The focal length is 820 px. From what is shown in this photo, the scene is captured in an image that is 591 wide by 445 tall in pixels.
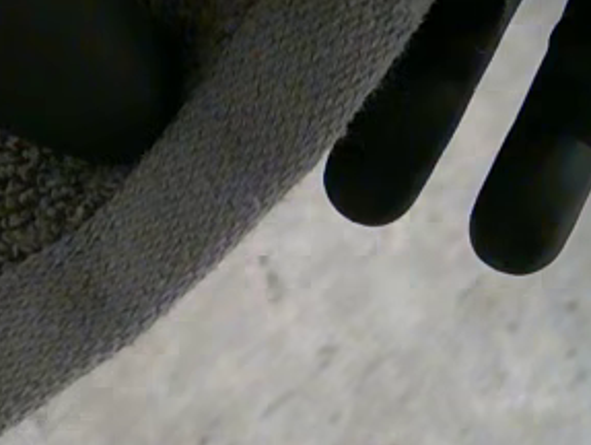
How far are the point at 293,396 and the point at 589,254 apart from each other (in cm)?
44.9

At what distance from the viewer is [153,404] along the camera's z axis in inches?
22.18

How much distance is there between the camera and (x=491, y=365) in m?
0.773

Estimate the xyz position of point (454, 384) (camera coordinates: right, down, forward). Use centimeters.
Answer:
(14.4, 14.7, 73.8)

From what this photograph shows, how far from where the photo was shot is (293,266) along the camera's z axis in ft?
2.195

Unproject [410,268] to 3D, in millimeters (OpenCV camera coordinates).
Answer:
(105, 43, 747)

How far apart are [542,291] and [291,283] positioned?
0.322m

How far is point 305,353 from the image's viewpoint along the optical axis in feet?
2.137

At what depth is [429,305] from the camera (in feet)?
2.450

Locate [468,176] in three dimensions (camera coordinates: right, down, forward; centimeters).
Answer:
(17.5, -4.6, 83.1)

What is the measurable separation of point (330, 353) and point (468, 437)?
0.548 feet

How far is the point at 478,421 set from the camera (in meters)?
0.743

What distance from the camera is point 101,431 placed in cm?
53.6

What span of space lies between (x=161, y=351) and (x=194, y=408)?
4.8 centimetres

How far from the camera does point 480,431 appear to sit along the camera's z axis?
0.741m

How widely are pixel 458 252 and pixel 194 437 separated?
338 millimetres

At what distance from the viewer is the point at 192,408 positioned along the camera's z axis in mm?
580
